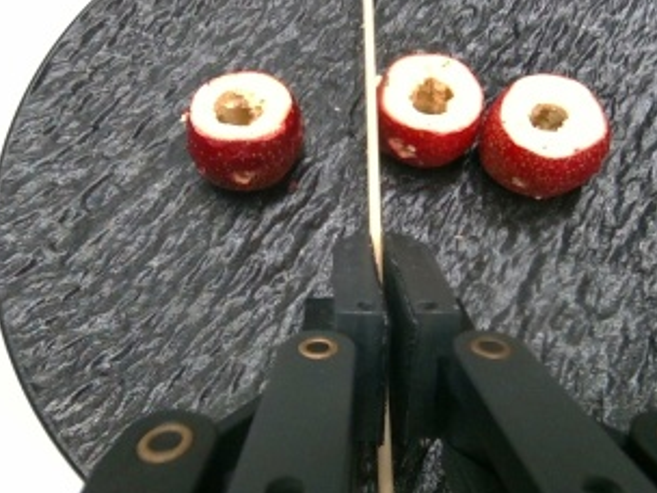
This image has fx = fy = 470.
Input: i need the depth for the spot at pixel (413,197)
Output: 129 mm
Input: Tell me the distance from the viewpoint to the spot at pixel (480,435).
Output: 60 mm
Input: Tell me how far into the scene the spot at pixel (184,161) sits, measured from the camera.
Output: 132 mm
